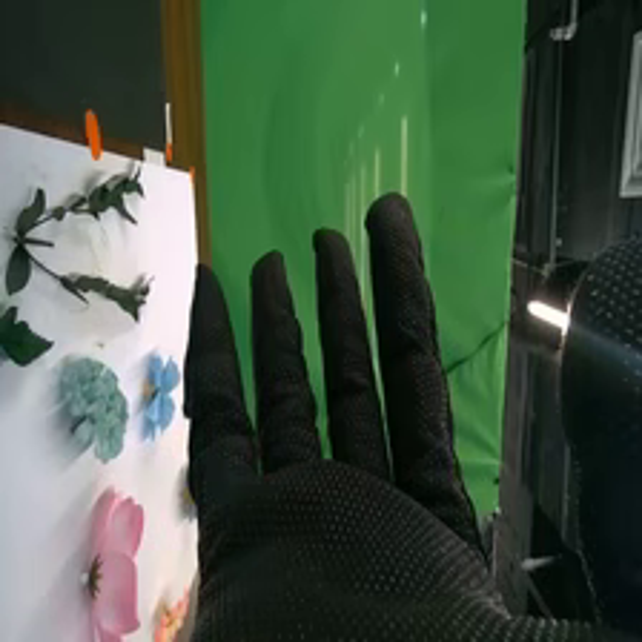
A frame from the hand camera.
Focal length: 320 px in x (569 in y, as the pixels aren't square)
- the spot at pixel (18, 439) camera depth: 18.0 cm.
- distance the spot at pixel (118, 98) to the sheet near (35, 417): 16.7 cm.
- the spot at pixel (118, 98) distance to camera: 28.0 cm.
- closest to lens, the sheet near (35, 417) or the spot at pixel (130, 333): The sheet near (35, 417).
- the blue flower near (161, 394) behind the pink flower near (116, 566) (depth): 8.2 cm.
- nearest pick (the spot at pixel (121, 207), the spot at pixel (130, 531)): The spot at pixel (130, 531).
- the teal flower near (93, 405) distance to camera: 22.0 cm.
